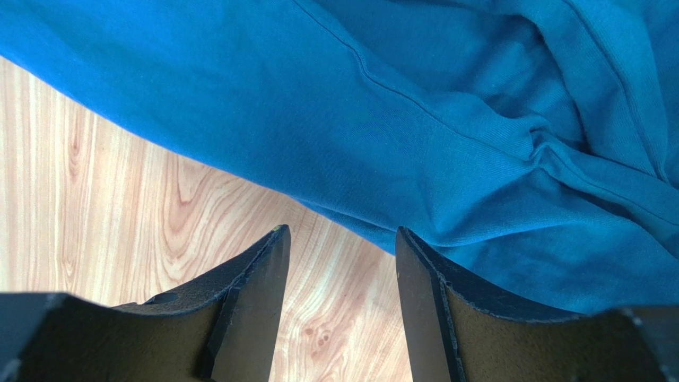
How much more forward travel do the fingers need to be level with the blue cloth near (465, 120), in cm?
Something like 3.2 cm.
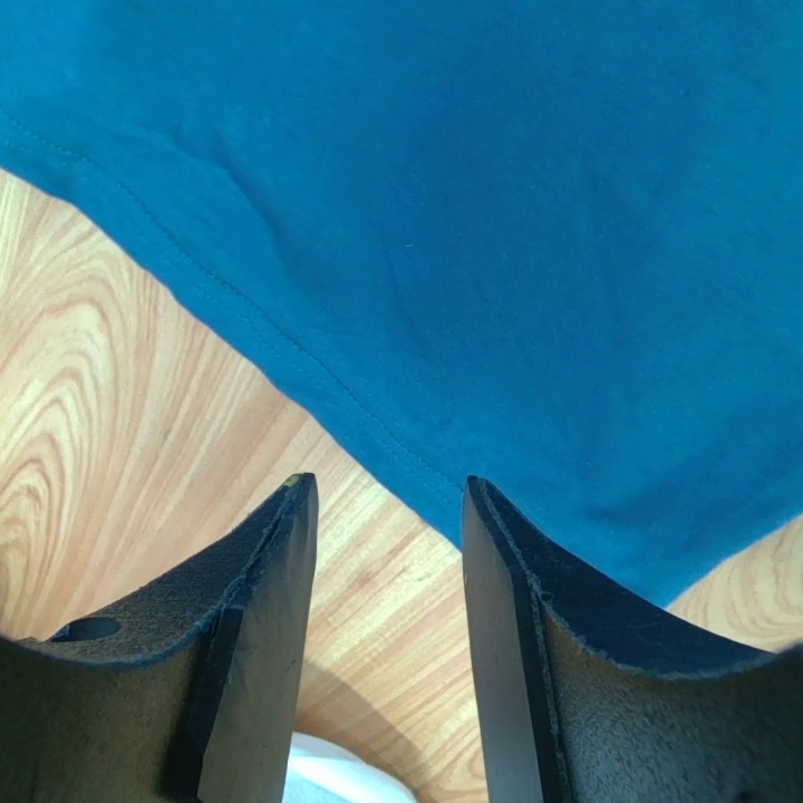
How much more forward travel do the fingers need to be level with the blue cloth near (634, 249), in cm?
Something like 5.4 cm.
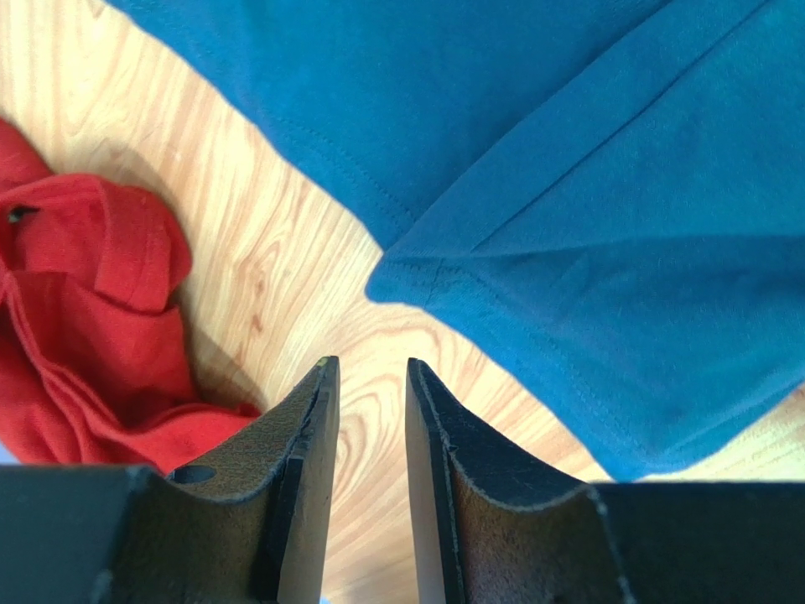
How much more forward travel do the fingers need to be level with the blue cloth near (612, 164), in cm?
Something like 4.0 cm.
